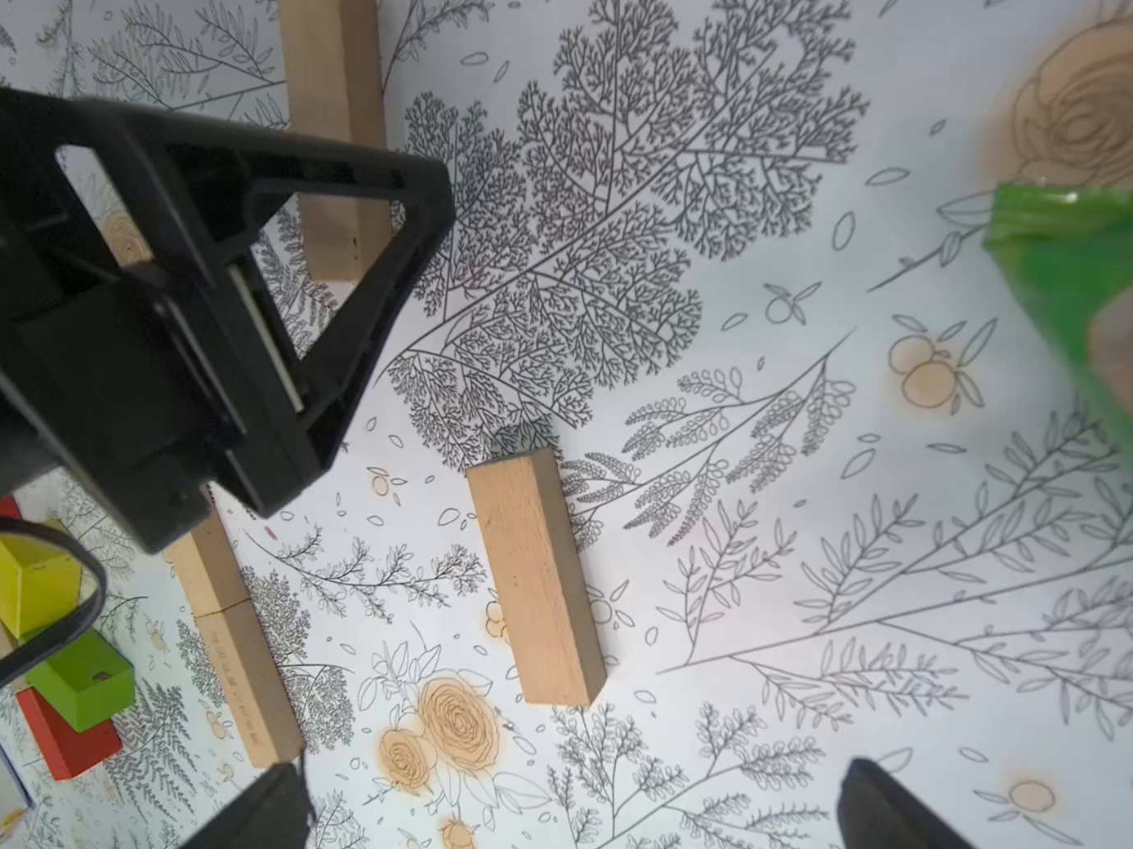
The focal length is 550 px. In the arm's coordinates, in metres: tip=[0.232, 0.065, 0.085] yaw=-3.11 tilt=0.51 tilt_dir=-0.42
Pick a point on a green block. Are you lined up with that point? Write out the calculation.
Green block: at (80, 680)
Spot straight below the gripper: (685, 600)
Gap right in the image ≈ -0.341 m
Gap up in the image ≈ -0.114 m
Image right, in the arm's axes = (cos(yaw), sin(yaw)) = (cos(-3.11), sin(-3.11)) = (-1.000, -0.032)
Image up, in the arm's axes = (-sin(yaw), cos(yaw)) = (0.032, -1.000)
Move = gap right × image right + gap up × image up = -0.341 × (-1.000, -0.032) + (-0.114) × (0.032, -1.000) = (0.337, 0.125) m
New position = tip + move = (0.232, 0.065) + (0.337, 0.125) = (0.569, 0.190) m
Distance to move = √(0.337² + 0.125²) = 0.359 m
Lined up (within 0.02 m)? 0.359 ≥ 0.02, so no
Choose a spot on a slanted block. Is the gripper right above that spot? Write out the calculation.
Slanted block: at (37, 578)
Spot straight below the gripper: (685, 600)
Gap right in the image ≈ -0.369 m
Gap up in the image ≈ -0.060 m (measured parallel to the ground, though from here the point appears above the landing spot)
Image right, in the arm's axes = (cos(yaw), sin(yaw)) = (cos(-3.11), sin(-3.11)) = (-1.000, -0.032)
Image up, in the arm's axes = (-sin(yaw), cos(yaw)) = (0.032, -1.000)
Move = gap right × image right + gap up × image up = -0.369 × (-1.000, -0.032) + (-0.060) × (0.032, -1.000) = (0.367, 0.072) m
New position = tip + move = (0.232, 0.065) + (0.367, 0.072) = (0.599, 0.137) m
Distance to move = √(0.367² + 0.072²) = 0.374 m
Lined up (within 0.02 m)? 0.374 ≥ 0.02, so no
